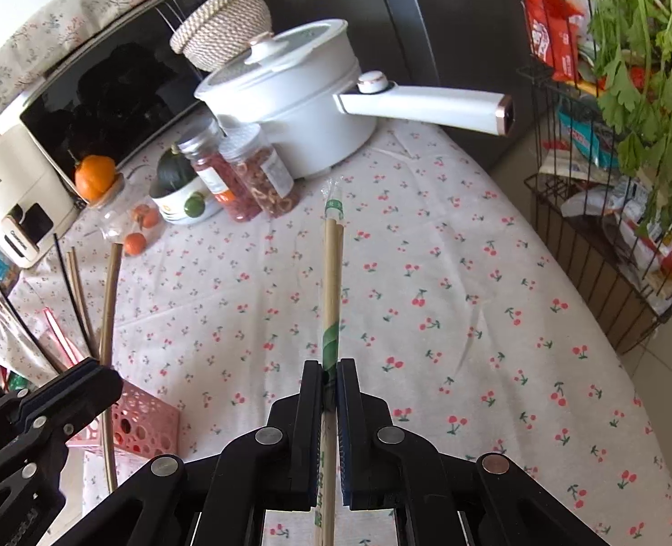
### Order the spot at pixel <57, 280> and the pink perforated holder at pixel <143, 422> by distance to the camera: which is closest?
the pink perforated holder at pixel <143, 422>

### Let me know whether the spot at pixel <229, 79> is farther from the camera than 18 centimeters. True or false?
true

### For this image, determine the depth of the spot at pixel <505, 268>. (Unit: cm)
28.3 centimeters

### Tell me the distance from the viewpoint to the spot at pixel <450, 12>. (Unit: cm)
45.0 centimeters

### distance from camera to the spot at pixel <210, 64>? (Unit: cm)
45.0 centimeters

